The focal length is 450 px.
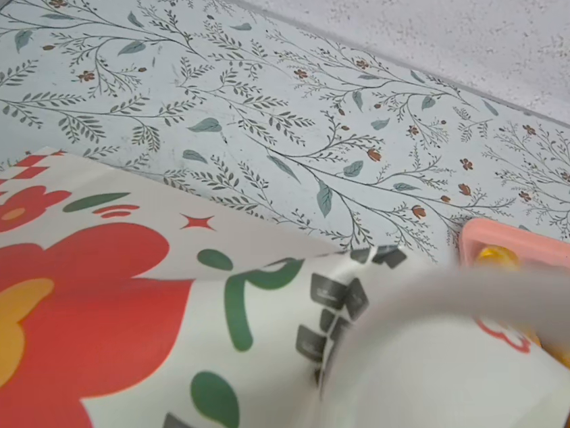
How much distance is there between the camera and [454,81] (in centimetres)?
63.4

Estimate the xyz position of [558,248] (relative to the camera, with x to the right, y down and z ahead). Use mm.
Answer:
(285, 33, 452)

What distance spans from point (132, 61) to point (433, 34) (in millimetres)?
384

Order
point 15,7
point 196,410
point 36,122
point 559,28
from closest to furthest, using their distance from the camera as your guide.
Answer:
point 196,410 → point 36,122 → point 15,7 → point 559,28

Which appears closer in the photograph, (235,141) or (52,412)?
(52,412)

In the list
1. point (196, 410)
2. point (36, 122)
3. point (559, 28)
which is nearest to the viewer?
point (196, 410)

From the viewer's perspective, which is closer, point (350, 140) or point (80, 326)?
point (80, 326)

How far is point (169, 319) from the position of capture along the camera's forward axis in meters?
0.134

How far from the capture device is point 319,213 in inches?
16.22

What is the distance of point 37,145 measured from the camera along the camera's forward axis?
38.1 centimetres

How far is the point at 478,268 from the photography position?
0.074m

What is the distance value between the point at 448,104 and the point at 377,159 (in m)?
0.163

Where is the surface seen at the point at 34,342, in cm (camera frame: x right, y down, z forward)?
(-7.0, 3.4, 13.6)

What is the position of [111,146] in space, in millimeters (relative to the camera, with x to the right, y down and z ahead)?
(-146, -54, 400)

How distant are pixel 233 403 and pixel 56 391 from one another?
46 mm

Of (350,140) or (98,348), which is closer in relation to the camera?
(98,348)

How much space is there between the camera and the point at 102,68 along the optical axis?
0.448 metres

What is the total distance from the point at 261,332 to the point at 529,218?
0.447 metres

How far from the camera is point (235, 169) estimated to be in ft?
1.374

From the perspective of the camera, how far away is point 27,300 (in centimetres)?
15.3

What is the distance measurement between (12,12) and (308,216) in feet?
1.122

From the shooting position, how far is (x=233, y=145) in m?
0.433

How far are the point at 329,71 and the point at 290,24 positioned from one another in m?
0.100
